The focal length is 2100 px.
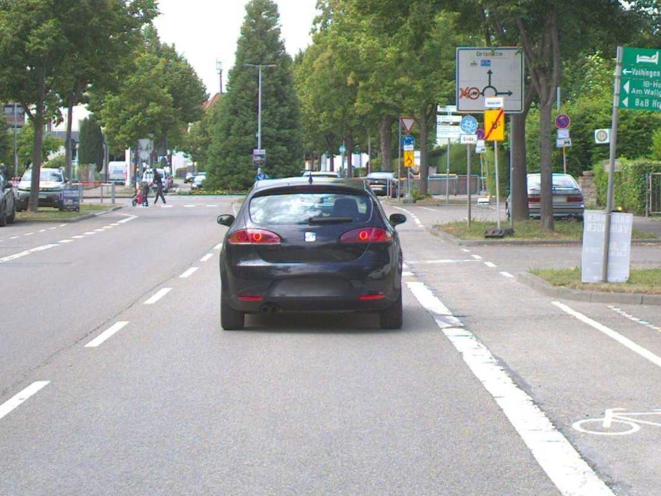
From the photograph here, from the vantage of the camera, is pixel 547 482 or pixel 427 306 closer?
pixel 547 482

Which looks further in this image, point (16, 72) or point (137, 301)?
point (16, 72)

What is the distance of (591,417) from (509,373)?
2.73 metres

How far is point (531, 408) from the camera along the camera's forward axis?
43.8 ft

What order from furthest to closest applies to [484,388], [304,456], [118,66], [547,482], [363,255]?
[118,66]
[363,255]
[484,388]
[304,456]
[547,482]

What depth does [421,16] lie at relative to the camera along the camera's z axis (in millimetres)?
51639

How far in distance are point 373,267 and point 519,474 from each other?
8335 millimetres

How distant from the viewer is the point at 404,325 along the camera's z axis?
19231 millimetres

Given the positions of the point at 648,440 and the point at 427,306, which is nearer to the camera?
the point at 648,440

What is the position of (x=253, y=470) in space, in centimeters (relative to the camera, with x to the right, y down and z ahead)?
(-39, 113, 1073)

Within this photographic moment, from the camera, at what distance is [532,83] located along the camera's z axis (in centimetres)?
4816

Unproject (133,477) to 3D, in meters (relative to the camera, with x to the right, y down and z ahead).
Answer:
(-0.98, 1.14, 10.53)

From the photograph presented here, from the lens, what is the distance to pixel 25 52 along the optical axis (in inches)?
2605

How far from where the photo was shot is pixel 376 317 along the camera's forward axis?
19236 mm

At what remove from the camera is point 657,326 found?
20.4 m

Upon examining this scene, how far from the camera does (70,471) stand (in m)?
10.7

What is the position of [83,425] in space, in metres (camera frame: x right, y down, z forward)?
(-1.48, 1.06, 12.60)

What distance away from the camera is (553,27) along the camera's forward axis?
4372cm

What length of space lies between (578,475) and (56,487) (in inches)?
102

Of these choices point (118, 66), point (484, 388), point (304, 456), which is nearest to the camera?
point (304, 456)

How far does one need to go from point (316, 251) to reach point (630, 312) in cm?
491

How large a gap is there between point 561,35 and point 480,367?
3040 cm

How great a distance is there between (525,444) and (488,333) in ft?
26.1
